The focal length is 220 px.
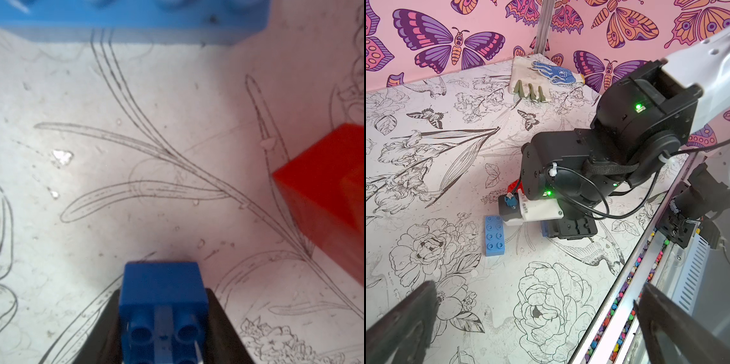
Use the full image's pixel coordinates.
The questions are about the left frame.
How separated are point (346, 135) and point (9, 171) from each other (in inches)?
4.67

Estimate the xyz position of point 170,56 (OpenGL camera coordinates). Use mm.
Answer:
(-4, 37, -68)

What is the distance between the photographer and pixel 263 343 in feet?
0.410

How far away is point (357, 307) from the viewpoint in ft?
0.414

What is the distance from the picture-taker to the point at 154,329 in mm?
80

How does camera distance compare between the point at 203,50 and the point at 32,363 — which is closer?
the point at 203,50

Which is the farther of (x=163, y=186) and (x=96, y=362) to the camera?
(x=163, y=186)

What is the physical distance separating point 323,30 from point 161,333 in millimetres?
112

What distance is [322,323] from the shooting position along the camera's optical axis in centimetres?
12.7

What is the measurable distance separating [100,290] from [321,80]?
0.116m

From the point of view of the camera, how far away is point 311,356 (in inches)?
5.34

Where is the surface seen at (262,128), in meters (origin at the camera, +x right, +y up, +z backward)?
(0.029, 0.018, -0.082)

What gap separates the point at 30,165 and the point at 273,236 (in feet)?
0.331

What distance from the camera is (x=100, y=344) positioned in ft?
0.213

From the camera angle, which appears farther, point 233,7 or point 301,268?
point 301,268

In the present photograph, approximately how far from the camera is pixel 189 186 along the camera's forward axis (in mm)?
85

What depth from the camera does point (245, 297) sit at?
110 millimetres
